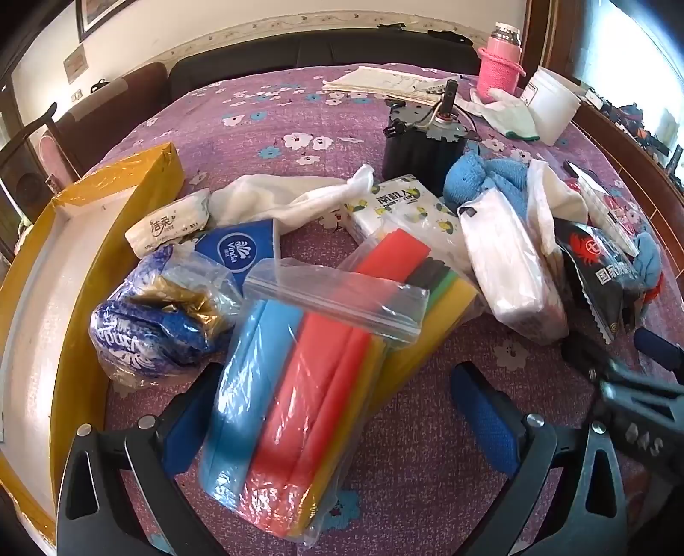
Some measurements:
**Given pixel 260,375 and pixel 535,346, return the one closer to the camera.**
Pixel 260,375

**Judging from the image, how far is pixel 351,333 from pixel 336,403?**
About 20 mm

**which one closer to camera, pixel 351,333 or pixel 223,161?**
Pixel 351,333

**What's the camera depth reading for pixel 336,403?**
About 67 mm

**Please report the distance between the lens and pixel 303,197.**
About 146 mm

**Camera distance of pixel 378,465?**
About 88 mm

